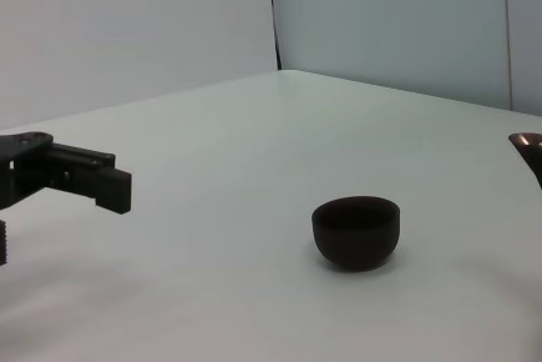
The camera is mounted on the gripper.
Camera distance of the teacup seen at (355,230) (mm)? It's roughly 455mm from the lens.
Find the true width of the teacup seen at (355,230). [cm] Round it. Approximately 5cm.
